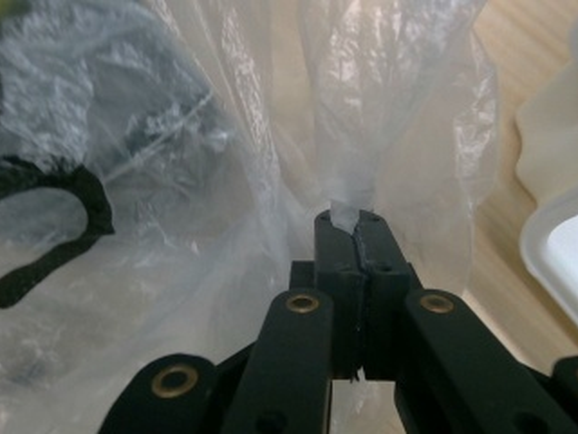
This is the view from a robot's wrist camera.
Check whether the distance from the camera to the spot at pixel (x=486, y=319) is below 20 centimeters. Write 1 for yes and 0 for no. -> 1
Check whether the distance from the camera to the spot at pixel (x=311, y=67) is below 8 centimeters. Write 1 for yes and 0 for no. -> 0
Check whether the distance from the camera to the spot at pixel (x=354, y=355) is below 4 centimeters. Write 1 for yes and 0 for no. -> 0
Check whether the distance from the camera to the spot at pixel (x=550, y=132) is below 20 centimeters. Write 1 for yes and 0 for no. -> 1
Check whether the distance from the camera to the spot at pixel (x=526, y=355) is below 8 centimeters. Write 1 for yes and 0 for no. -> 0
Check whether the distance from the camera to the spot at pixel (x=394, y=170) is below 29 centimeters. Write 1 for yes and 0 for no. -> 1
